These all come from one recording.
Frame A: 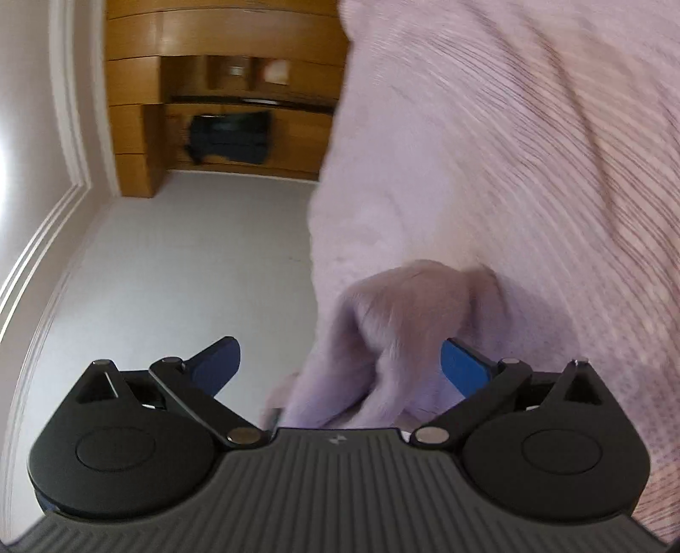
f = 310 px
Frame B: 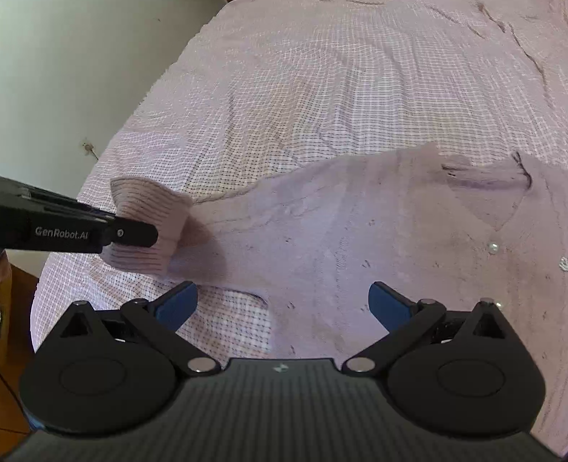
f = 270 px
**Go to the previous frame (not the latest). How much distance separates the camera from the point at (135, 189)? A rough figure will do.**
11 ft or so.

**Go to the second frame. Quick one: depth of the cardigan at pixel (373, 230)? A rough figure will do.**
Somewhere near 1 ft.

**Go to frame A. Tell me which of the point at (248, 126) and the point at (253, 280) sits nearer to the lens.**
The point at (253, 280) is in front.

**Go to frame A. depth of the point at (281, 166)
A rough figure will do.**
The point at (281, 166) sits about 12 ft away.

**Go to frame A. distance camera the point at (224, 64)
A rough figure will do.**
Close to 9 ft.

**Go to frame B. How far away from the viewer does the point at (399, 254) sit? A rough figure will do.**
Around 1 ft.

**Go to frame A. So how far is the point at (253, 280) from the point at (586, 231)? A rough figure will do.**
I get 9 ft.

